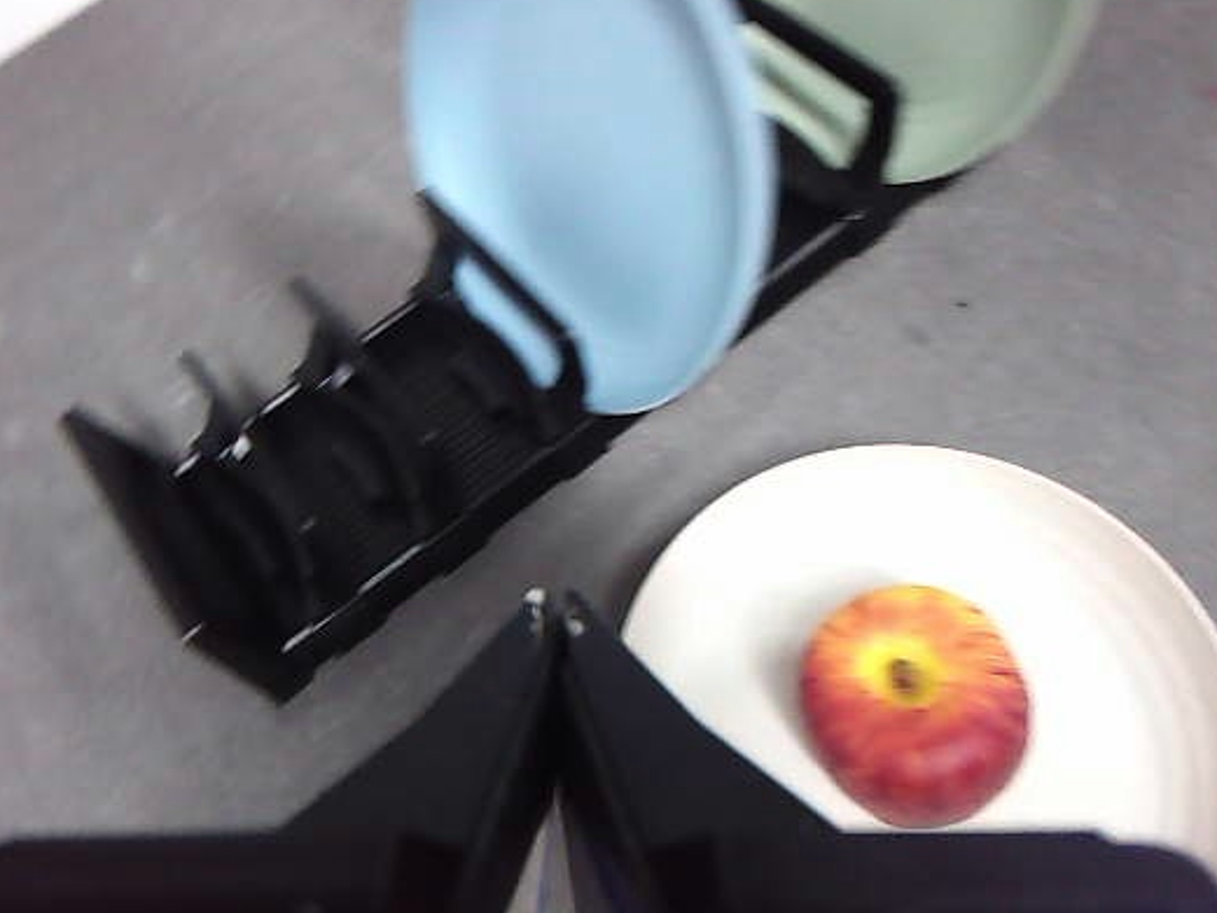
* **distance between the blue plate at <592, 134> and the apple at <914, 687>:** 237 mm
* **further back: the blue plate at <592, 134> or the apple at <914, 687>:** the blue plate
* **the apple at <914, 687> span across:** 63 mm
